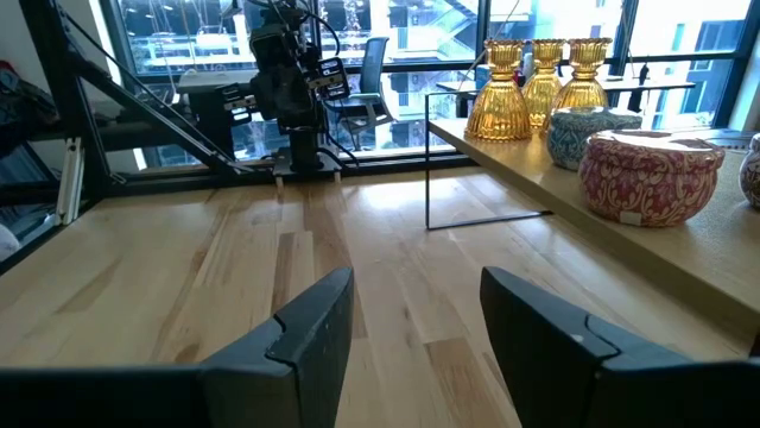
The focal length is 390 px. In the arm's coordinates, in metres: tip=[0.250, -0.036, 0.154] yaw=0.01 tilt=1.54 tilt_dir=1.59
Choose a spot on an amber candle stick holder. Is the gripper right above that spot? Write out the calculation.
Amber candle stick holder: pixel (496, 123)
Going straight down, the gripper lands: below the image
Offset right in the image: about 0.095 m
Offset up in the image: about 0.291 m
Image right, in the arm's axes = (cos(yaw), sin(yaw)) = (cos(0.01), sin(0.01)) = (1.000, 0.010)
Image up, in the arm's axes = (-sin(yaw), cos(yaw)) = (-0.010, 1.000)
Move = offset right * image right + offset up * image up = 0.095 * (1.000, 0.010) + 0.291 * (-0.010, 1.000) = (0.092, 0.292) m
Target = tip + move = (0.250, -0.036) + (0.092, 0.292) = (0.342, 0.256) m
Length of the move = sqrt(0.092^2 + 0.292^2) = 0.306 m
Lined up (within 0.02 m)? 0.306 >= 0.02, so no
